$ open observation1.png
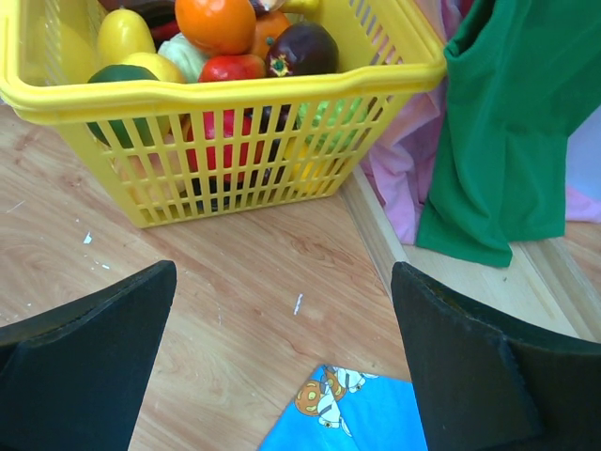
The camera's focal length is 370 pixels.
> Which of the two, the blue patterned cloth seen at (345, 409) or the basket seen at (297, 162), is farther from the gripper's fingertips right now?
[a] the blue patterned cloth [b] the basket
a
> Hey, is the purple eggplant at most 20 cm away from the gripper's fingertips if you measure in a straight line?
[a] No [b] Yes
a
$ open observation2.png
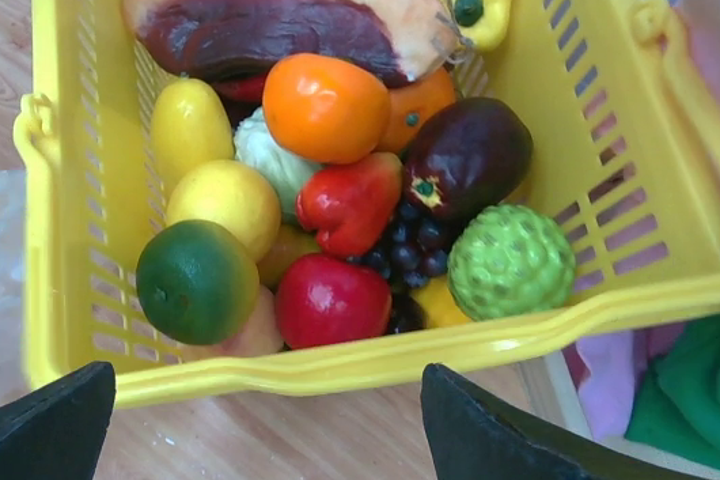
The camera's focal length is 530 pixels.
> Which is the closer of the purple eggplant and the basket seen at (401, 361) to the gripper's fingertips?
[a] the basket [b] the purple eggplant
a
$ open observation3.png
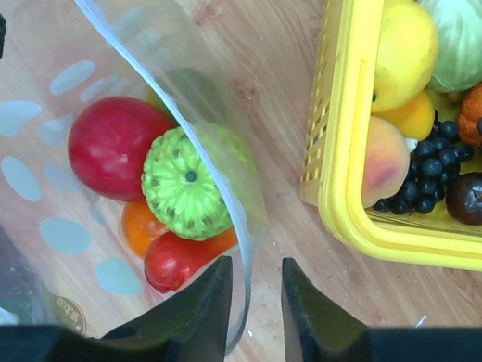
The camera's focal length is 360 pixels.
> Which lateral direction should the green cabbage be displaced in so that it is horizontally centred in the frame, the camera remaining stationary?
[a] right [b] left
b
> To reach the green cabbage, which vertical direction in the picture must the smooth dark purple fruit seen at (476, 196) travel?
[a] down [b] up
b
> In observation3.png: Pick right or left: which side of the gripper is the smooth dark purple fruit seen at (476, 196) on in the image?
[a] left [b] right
b
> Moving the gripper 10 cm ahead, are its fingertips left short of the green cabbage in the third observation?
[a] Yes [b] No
a
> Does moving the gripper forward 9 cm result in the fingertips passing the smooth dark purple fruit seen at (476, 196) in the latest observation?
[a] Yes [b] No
b
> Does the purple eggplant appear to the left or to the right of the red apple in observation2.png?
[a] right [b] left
a
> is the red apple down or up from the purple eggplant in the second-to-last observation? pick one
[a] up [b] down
b
